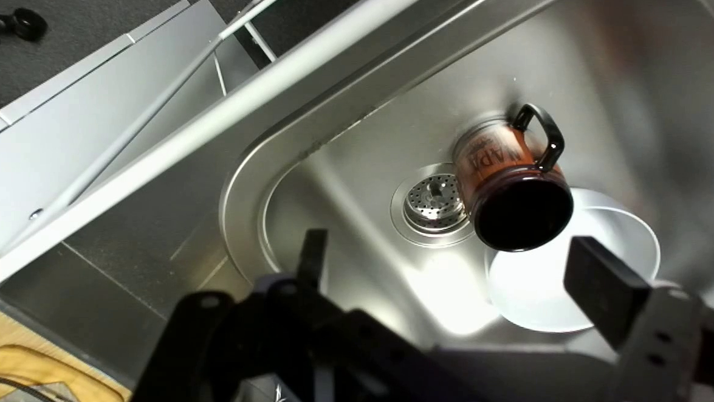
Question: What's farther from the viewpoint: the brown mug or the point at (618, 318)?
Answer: the brown mug

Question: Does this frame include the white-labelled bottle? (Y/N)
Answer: N

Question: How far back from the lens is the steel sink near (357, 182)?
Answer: about 46.5 centimetres

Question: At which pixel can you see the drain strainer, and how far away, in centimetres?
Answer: (435, 197), 48.9 centimetres

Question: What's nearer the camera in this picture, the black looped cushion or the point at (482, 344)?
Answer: I can't see the black looped cushion here.

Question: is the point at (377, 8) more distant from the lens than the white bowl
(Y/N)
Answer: N

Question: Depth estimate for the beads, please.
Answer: I'd need a view that shows the beads, and this one doesn't.

